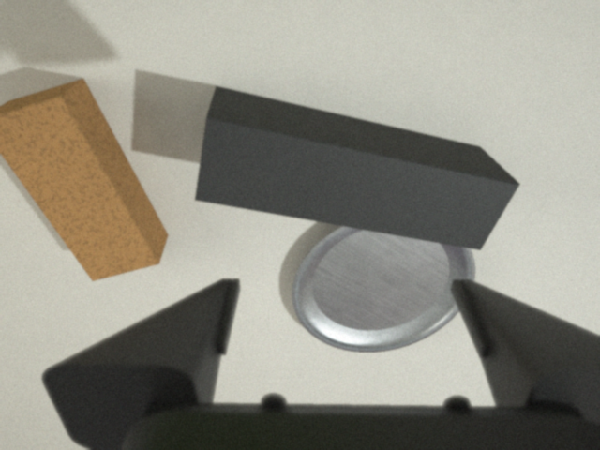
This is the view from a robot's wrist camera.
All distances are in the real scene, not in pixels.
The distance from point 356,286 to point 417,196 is 12 cm.
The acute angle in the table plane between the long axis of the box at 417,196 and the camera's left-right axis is 14°.
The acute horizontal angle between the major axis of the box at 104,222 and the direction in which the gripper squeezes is 76°.
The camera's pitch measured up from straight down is 34°.
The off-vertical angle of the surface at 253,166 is 90°.
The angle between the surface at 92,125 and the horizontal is 90°.
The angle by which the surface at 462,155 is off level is 90°.
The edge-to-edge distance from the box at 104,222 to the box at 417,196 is 5 cm.
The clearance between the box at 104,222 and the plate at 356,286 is 9 cm.
